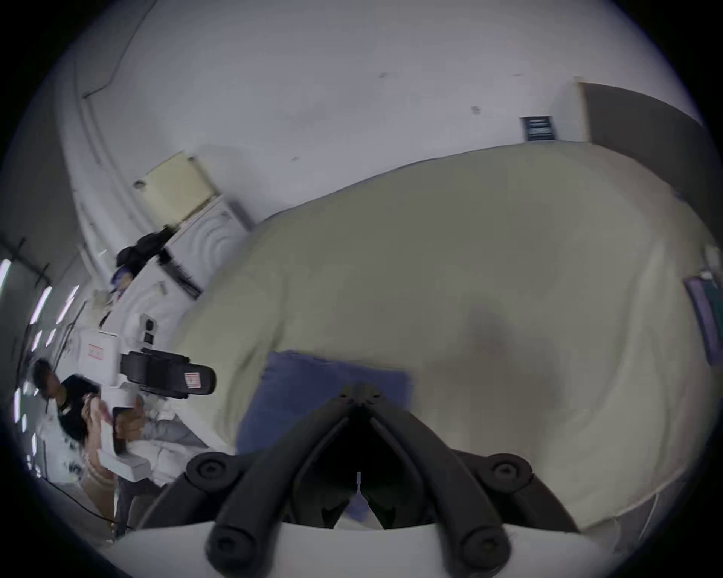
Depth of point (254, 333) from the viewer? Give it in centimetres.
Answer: ~44.1 centimetres
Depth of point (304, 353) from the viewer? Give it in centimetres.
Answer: ~34.2 centimetres
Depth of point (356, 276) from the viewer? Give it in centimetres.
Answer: ~42.4 centimetres
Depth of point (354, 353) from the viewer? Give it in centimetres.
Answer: ~30.2 centimetres
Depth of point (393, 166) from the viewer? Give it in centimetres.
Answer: ~95.8 centimetres
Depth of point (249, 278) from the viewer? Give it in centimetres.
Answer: ~68.8 centimetres
